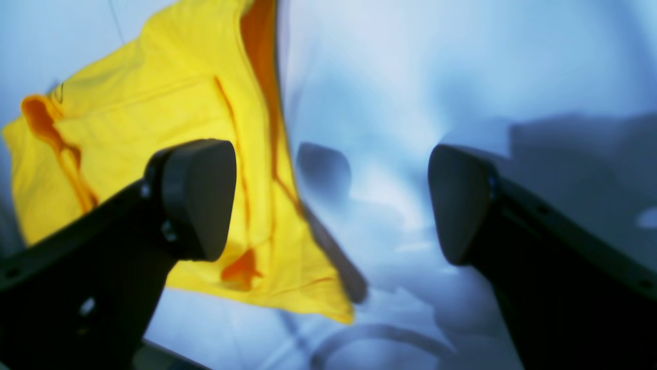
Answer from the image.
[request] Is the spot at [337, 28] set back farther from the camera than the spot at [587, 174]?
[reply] yes
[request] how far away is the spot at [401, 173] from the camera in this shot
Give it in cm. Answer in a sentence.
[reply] Judging by eye, the spot at [401, 173] is 12.7 cm from the camera.
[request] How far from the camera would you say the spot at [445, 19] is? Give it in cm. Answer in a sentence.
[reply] The camera depth at the spot at [445, 19] is 10.2 cm.
